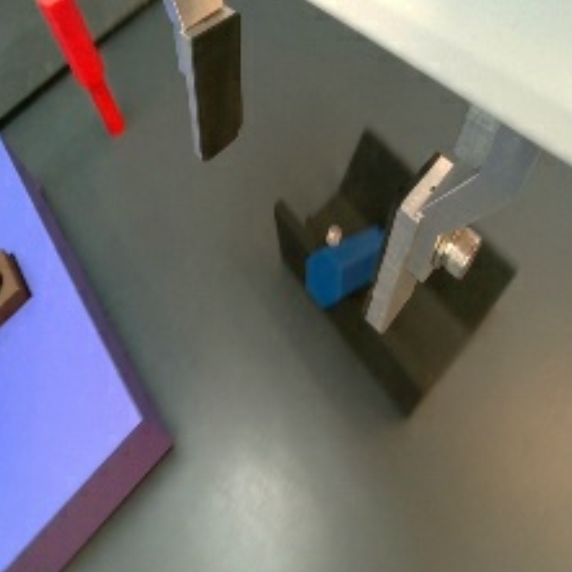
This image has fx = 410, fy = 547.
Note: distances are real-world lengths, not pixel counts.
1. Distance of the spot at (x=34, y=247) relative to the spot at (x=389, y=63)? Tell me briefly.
That's roughly 301 mm.
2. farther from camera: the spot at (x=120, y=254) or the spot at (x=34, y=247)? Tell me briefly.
That's the spot at (x=120, y=254).
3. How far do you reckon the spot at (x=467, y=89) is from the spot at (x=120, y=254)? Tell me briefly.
I get 292 mm.
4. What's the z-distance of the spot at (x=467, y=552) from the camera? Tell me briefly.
Around 223 mm.
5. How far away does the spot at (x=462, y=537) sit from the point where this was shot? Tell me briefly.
Maybe 226 mm.
